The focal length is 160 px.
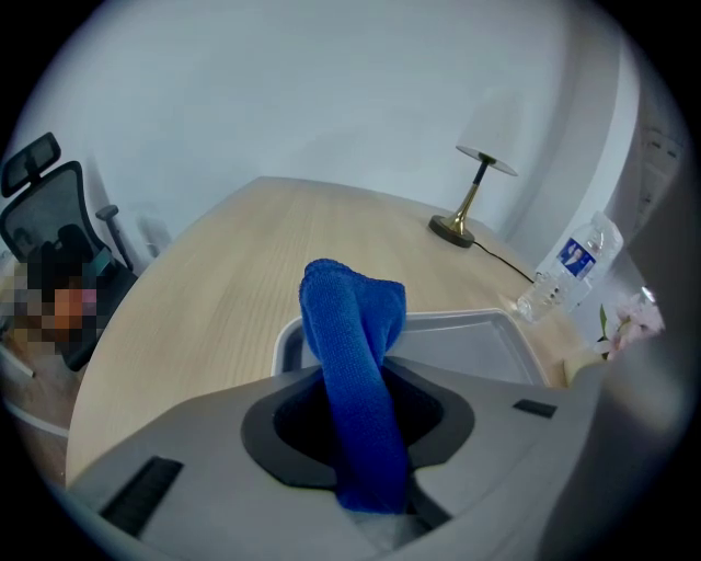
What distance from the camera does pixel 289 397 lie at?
6.0 cm

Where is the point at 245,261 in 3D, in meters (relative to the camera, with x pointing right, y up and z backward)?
(-0.133, 0.024, -0.186)

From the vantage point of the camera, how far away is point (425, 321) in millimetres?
150

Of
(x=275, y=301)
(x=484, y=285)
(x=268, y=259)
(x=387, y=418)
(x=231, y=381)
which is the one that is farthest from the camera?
(x=484, y=285)

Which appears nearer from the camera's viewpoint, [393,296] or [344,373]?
[344,373]

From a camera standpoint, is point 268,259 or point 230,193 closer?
point 268,259

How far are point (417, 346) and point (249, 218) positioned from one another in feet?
1.07

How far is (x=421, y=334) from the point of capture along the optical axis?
0.475 feet

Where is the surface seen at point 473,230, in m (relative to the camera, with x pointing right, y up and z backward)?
(0.446, 0.181, -0.509)

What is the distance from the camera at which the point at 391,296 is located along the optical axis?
0.387 ft

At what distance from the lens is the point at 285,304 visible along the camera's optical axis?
0.16m

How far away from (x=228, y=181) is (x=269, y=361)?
666mm

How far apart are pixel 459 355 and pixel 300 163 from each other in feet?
2.08

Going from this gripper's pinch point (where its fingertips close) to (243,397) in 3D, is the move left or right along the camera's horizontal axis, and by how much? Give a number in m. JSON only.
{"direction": "left", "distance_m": 0.056}

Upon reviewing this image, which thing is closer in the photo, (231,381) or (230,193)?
(231,381)

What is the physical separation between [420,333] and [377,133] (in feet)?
1.97

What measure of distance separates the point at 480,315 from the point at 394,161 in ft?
1.84

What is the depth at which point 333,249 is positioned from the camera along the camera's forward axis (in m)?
0.24

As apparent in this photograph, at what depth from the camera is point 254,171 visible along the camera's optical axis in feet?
1.51

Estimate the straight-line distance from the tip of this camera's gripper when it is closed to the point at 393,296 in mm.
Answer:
48

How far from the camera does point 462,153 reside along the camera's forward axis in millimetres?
469

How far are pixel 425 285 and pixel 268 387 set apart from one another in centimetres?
21.8

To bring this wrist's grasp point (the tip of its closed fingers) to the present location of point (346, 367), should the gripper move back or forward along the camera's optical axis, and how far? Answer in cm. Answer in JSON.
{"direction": "back", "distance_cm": 3.5}

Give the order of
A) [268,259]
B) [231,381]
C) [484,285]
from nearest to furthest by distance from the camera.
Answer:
1. [231,381]
2. [268,259]
3. [484,285]

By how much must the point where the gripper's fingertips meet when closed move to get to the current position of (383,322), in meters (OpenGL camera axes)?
(0.013, 0.025, 0.005)

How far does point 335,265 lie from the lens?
0.352 ft

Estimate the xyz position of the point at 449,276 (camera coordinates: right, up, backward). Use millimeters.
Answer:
(166, 6, -255)
